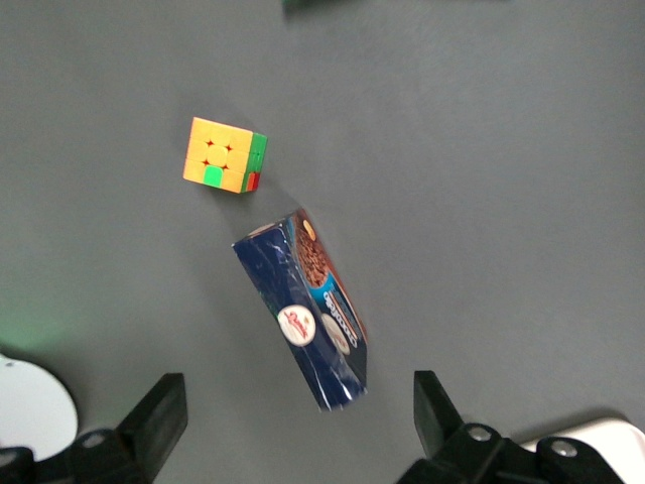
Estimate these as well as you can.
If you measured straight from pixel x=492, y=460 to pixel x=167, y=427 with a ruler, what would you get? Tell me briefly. Approximately 10.2 centimetres.
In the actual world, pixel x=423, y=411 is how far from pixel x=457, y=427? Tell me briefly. Best guess: 2.2 centimetres.
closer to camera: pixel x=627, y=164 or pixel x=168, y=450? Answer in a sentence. Pixel x=168, y=450 is closest.
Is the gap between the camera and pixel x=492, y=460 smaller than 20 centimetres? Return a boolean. True
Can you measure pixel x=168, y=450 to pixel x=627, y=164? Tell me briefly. Approximately 40.0 centimetres.
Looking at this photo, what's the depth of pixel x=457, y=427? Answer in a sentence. It's 11.1 centimetres away.
